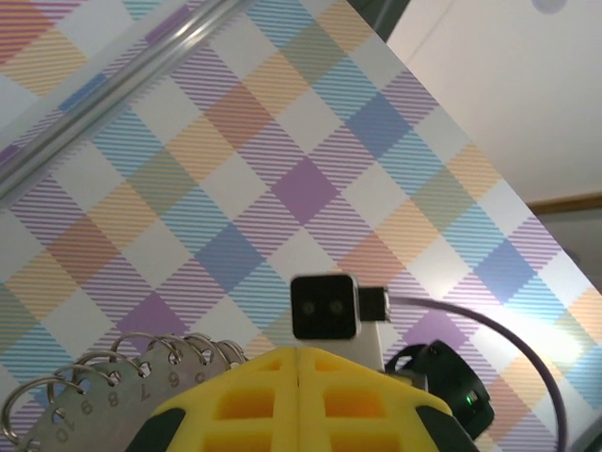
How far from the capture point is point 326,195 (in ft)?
2.141

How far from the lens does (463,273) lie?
26.12 inches

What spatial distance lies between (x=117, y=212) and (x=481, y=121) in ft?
7.065

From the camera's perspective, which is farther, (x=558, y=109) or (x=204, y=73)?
(x=558, y=109)

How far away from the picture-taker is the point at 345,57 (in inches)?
25.97

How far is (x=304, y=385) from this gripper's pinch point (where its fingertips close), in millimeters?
23

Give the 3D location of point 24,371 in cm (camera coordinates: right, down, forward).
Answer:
(-45.3, 24.1, 61.1)

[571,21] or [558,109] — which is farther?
[558,109]

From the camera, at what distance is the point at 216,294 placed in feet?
2.093

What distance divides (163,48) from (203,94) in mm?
96

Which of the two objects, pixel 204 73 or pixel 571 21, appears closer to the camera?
pixel 204 73

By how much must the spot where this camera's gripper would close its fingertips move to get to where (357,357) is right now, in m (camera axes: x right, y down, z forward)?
(0.037, 0.043, 0.128)

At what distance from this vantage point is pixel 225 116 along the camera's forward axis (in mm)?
646

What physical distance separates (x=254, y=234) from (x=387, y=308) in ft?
1.421

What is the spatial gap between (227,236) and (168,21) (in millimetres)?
365

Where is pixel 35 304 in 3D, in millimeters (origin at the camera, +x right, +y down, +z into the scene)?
(-439, 130, 616)

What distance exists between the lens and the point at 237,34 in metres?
0.651

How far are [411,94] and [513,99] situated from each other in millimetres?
1591

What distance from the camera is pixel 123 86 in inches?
24.06

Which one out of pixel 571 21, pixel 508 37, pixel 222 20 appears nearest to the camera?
pixel 222 20

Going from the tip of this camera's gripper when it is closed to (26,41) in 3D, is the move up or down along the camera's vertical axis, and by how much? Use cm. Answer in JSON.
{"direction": "up", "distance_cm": 25.9}

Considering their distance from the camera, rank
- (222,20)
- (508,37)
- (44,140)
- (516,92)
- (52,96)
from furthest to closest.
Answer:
(516,92), (508,37), (222,20), (44,140), (52,96)

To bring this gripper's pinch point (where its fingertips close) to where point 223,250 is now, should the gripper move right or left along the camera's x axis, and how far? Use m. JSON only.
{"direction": "left", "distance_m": 0.126}

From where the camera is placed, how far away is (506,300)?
668 mm

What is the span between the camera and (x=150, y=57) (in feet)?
2.010

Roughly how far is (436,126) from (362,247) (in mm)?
256

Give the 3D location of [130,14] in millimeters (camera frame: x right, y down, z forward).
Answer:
(-237, -305, 524)
